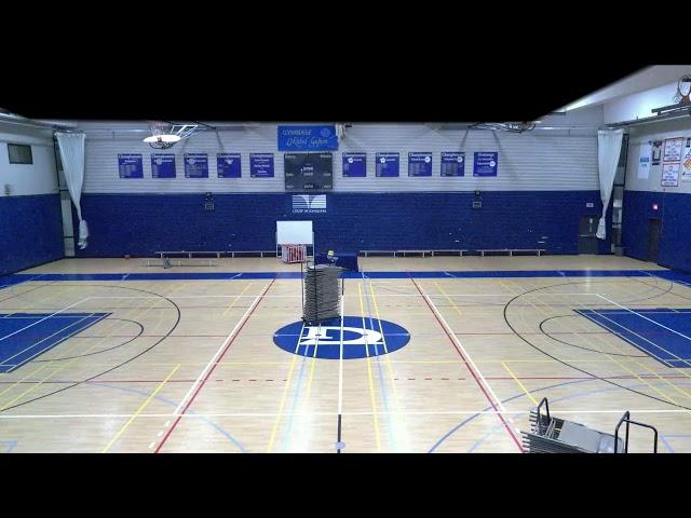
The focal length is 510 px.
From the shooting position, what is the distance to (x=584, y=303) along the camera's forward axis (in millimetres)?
15953

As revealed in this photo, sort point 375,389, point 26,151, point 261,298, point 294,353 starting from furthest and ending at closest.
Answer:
point 26,151 > point 261,298 > point 294,353 > point 375,389

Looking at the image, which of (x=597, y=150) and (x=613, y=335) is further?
(x=597, y=150)

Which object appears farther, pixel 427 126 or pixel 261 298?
pixel 427 126

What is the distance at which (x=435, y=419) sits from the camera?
27.8ft

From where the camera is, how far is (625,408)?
8.82 metres

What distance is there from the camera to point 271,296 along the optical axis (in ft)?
56.3

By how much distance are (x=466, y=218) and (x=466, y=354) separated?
565 inches

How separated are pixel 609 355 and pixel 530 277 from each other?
8.74 metres

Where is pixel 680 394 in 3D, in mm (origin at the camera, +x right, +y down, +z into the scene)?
(6243, 2523, 9438)

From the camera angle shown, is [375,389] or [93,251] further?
[93,251]

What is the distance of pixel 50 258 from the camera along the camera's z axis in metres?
24.1

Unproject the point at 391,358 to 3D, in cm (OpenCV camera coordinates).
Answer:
(103, 225, 1143)

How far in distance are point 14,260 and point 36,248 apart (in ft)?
4.99

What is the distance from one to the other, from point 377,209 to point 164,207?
1035 centimetres

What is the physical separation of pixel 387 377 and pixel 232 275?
469 inches

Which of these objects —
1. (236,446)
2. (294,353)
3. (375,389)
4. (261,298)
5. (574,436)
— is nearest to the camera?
(574,436)

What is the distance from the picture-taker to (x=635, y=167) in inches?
942

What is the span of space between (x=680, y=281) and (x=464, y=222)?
30.7 ft

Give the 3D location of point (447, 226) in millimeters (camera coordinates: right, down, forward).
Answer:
(5036, -1626, 25016)

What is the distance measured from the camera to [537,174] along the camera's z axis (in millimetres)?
24844

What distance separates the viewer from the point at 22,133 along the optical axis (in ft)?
71.8

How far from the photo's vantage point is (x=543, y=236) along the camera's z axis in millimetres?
25078
